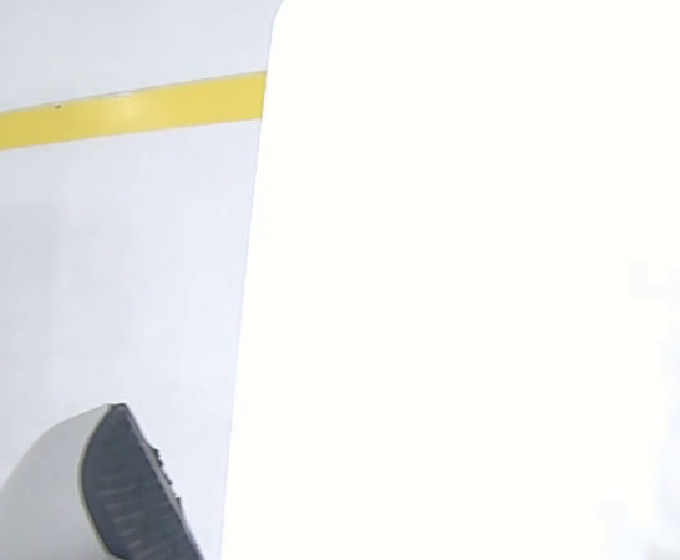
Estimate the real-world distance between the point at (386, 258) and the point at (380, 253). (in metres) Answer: Approximately 0.007 m
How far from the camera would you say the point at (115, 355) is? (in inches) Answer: Approximately 54.8 in
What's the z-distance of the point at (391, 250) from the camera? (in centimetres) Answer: Approximately 46.0 cm
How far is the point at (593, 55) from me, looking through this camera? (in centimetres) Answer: Approximately 43.0 cm
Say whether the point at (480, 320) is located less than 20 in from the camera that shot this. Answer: Yes
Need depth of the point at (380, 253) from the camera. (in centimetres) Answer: Approximately 46.4 cm
